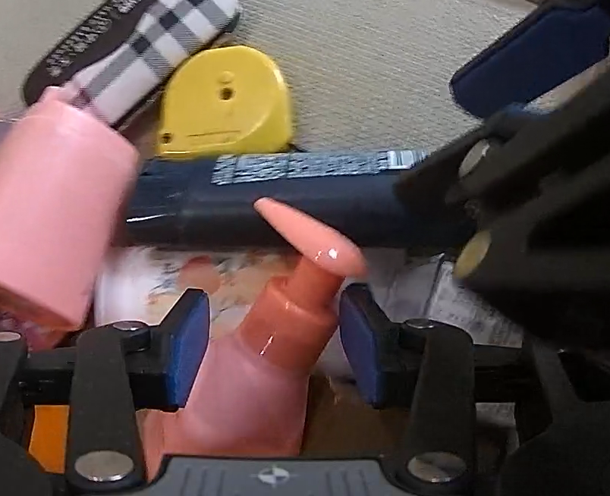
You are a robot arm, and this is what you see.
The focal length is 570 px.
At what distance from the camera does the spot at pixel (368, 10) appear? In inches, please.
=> Roughly 8.9 inches.
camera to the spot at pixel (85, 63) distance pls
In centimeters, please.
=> 21.2 centimeters from the camera.
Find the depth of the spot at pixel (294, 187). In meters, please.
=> Depth: 0.173 meters.
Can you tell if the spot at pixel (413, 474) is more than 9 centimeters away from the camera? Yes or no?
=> No.
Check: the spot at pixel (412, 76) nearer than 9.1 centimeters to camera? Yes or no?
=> No.
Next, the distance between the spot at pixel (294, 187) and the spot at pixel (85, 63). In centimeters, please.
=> The distance is about 11.1 centimeters.
